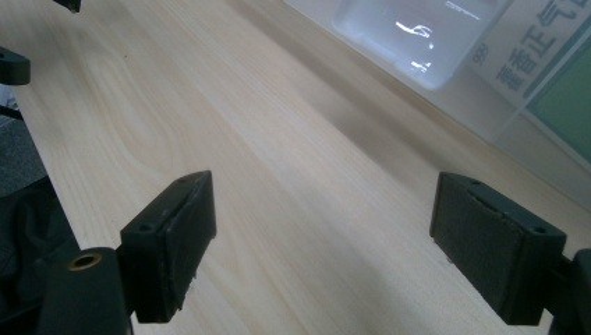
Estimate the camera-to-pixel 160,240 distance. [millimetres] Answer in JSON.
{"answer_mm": 66}
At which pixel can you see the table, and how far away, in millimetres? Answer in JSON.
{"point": [230, 173], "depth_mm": 182}
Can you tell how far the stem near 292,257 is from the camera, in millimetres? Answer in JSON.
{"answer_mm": null}
